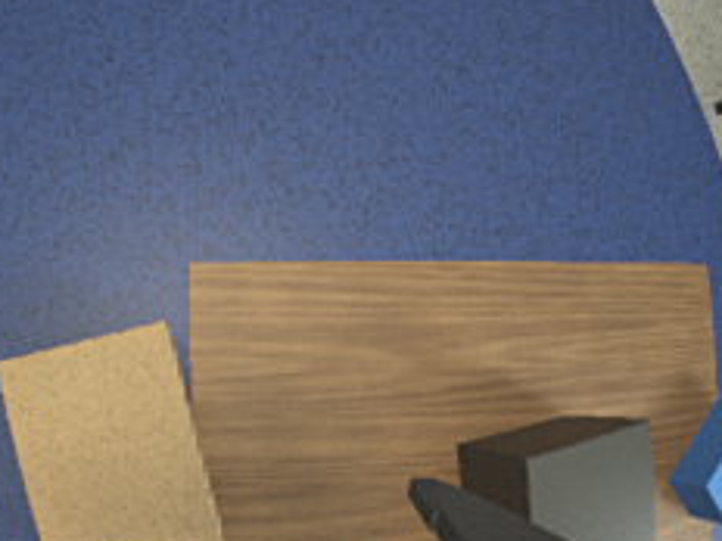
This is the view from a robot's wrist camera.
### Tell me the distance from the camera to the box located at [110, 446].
21.8 centimetres

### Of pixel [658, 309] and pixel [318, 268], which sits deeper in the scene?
pixel [658, 309]

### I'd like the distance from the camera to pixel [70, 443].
21.4 centimetres

